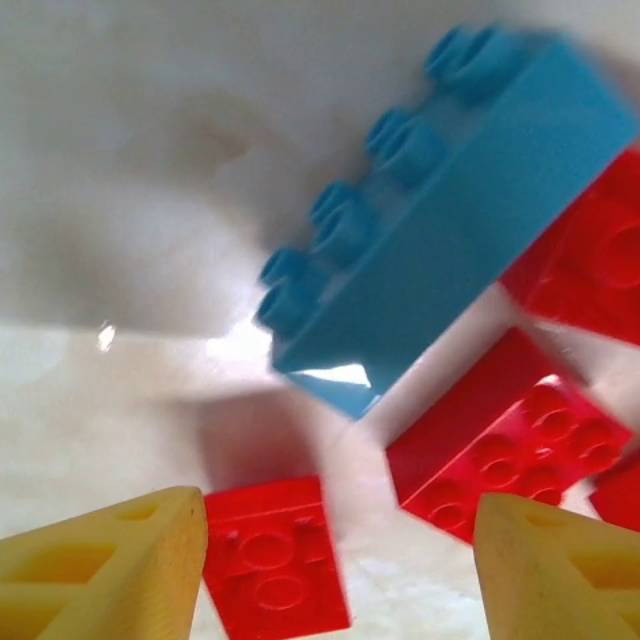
Question: Which direction should the blue brick near [520, 123] be pushed, away from the camera or toward the camera, so it ends up the same distance from the lens as the red lego near [514, 430]?
Answer: away from the camera

Question: Suppose a sound pulse were emitted from the camera. Which would it hit sooner, the blue brick near [520, 123] or the red lego near [514, 430]?
Answer: the blue brick

Question: Sweeping your eyes across from the right edge, would the blue brick near [520, 123] be seen after or before the midpoint?
Answer: before

Question: If the image were rotated by two quarter turns, would the red lego near [514, 430] sit on the left or right?
Answer: left

Question: Scanning the photo from top to bottom, which of the blue brick near [520, 123] or the red lego near [514, 430] would you reach last?
Answer: the red lego

